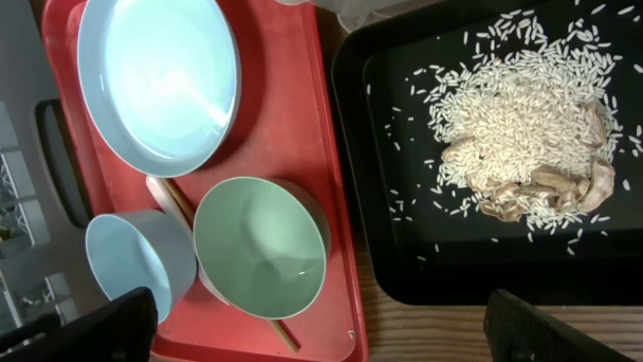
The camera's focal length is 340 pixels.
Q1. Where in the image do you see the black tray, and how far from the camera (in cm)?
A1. (409, 243), 27 centimetres

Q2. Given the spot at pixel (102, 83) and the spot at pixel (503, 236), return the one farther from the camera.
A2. the spot at pixel (102, 83)

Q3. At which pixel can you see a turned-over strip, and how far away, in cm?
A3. I don't see a turned-over strip.

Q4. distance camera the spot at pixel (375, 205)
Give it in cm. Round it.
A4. ~26 centimetres

